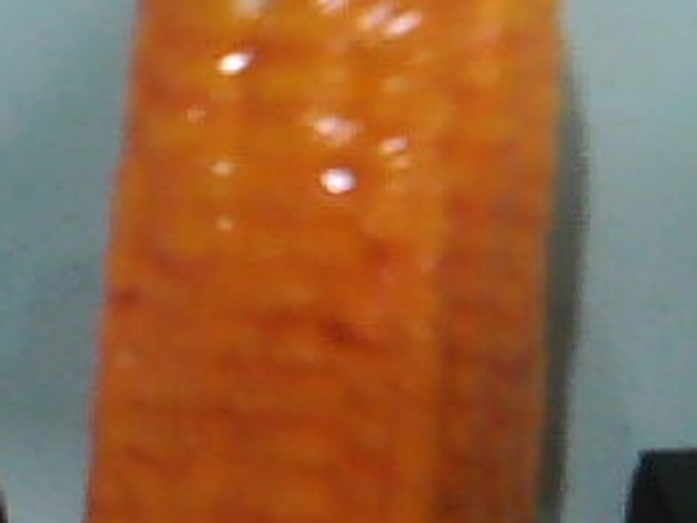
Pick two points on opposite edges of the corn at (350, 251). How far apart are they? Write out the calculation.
Real size ~ 3.8 cm
Edge pixels: (111, 244), (548, 257)
Apparent size = sqrt((548 - 111)**2 + (257 - 244)**2) = 437 px
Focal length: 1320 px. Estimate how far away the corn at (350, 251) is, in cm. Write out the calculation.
Depth = focal length * real size / apparent size = 1320 * 3.8 / 437 = 11.5 cm
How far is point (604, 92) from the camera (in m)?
0.14
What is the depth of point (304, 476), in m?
0.11
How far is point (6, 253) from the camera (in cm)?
15.6
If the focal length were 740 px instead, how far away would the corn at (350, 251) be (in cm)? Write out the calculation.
Depth = focal length * real size / apparent size = 740 * 3.8 / 437 = 6.4 cm
